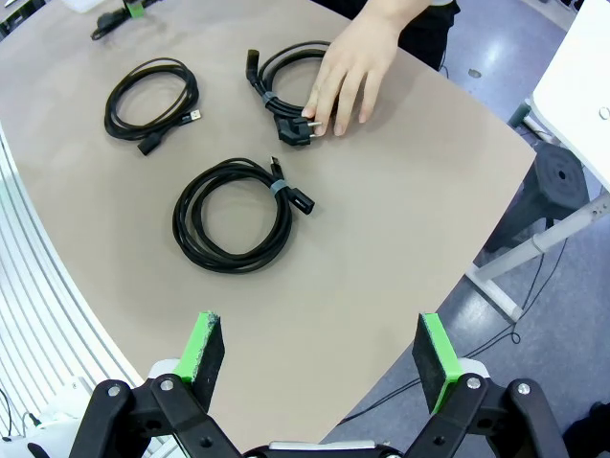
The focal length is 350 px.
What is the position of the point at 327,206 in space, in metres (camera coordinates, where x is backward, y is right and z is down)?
(-0.406, 0.027, -0.026)

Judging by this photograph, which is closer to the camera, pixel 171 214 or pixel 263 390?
pixel 263 390

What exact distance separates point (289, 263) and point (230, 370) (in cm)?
13.3

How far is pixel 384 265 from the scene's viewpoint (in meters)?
0.381

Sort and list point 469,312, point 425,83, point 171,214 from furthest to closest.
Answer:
point 469,312
point 425,83
point 171,214

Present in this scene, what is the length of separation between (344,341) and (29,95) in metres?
0.722

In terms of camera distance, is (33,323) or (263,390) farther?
(33,323)

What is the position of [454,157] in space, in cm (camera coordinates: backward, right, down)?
(-43.4, 20.2, -9.8)

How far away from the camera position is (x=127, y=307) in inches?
14.18

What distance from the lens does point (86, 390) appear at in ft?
1.434

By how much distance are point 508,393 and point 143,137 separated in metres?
0.492

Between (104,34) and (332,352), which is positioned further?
(104,34)

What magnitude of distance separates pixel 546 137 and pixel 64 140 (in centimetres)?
202.0

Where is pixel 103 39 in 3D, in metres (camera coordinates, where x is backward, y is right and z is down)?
(-0.536, -0.402, -0.381)

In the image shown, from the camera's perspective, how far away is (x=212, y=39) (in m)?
0.516

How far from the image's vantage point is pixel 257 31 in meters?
0.522

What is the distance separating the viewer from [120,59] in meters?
0.508

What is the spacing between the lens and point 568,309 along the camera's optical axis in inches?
47.09

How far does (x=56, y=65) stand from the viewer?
519mm

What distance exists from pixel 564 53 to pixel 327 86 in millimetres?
653

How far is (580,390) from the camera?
1063 millimetres

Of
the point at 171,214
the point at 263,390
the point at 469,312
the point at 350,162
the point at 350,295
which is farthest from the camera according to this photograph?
the point at 469,312

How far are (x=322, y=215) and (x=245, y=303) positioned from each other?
133 millimetres
